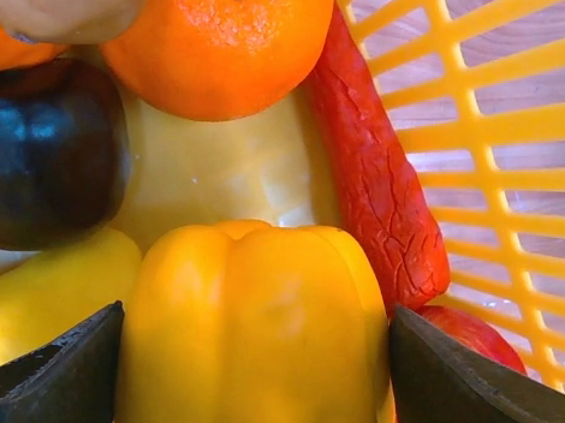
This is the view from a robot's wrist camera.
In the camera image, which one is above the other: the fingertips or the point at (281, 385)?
the fingertips
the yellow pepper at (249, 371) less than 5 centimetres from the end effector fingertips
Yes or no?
yes
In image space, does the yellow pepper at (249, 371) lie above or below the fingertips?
below
